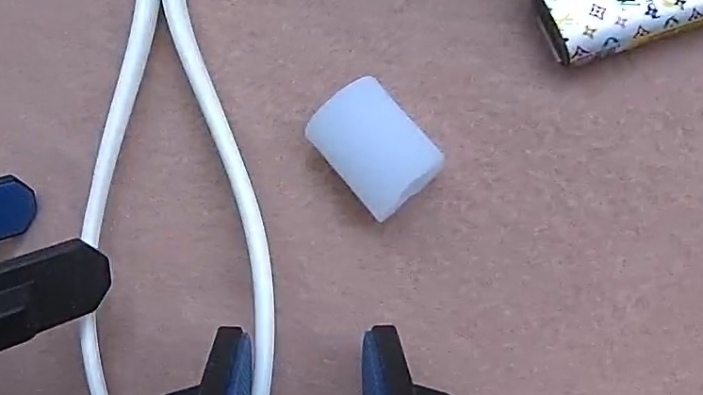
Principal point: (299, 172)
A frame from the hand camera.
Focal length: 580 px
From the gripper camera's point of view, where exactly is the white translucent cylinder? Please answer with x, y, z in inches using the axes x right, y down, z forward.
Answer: (0.6, -0.4, 5.1)
